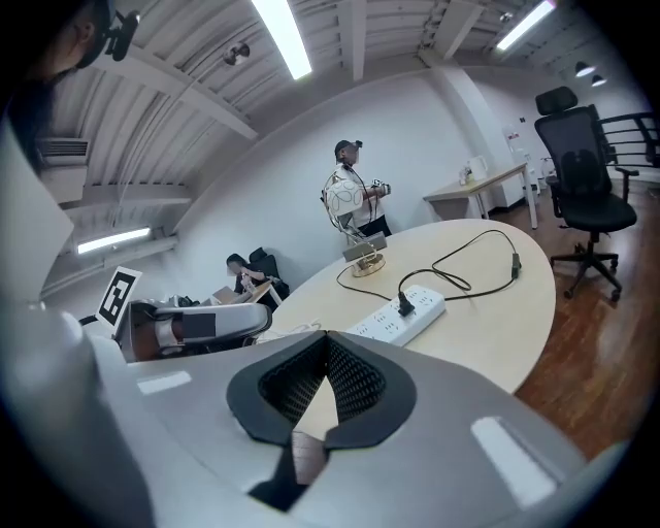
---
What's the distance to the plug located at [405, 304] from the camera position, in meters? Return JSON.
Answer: {"answer_m": 0.25}
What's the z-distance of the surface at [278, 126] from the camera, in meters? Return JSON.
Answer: {"answer_m": 1.83}
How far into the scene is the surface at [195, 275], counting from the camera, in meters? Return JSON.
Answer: {"answer_m": 2.58}
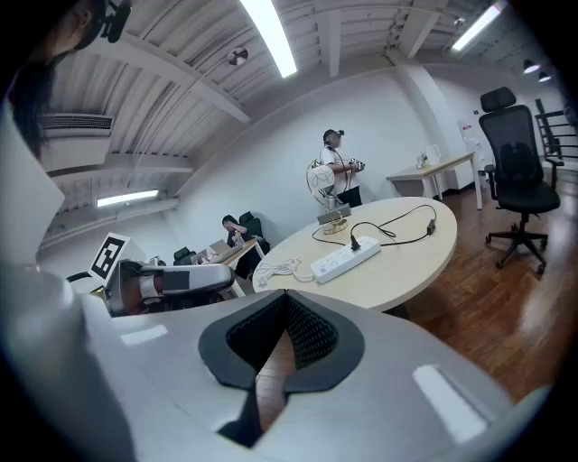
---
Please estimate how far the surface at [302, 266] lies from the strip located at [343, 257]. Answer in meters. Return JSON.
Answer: {"answer_m": 0.18}
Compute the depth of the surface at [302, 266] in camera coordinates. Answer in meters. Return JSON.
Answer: {"answer_m": 0.50}
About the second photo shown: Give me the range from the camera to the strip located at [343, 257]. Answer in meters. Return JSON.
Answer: {"answer_m": 0.38}
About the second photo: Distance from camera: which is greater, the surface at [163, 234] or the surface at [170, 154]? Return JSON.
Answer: {"answer": "surface at [163, 234]"}
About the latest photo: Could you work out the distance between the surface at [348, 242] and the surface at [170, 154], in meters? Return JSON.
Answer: {"answer_m": 3.44}
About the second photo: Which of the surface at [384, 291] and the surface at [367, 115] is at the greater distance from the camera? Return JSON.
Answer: {"answer": "surface at [367, 115]"}
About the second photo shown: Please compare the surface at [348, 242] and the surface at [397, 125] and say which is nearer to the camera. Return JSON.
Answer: {"answer": "surface at [348, 242]"}
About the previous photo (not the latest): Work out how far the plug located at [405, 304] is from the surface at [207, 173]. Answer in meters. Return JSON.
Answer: {"answer_m": 3.28}
